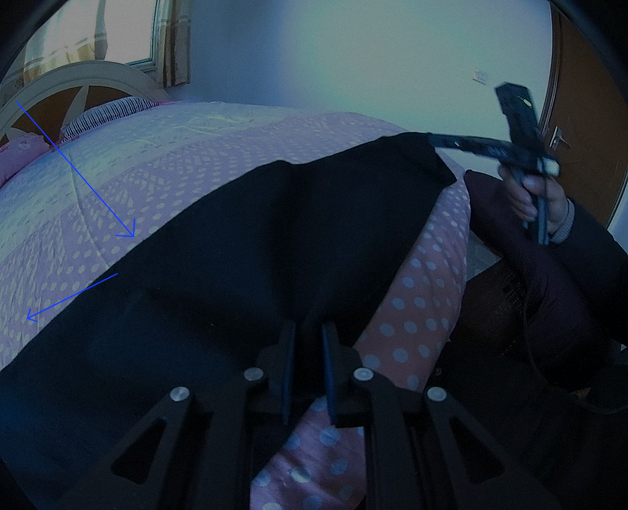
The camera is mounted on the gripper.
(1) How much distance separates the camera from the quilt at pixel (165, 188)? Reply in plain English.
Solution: Roughly 23.7 cm.
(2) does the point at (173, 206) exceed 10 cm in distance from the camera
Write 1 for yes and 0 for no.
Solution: 1
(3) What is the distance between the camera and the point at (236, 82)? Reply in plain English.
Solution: Approximately 166.6 cm.
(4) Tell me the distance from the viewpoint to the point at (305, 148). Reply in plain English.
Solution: It's roughly 36.6 cm from the lens.
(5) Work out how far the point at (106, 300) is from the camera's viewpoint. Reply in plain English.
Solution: 11.6 cm, roughly.
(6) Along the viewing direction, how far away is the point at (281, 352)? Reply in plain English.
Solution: The depth is 8.9 cm.
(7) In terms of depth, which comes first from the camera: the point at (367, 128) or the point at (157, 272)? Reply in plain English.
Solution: That's the point at (157, 272).
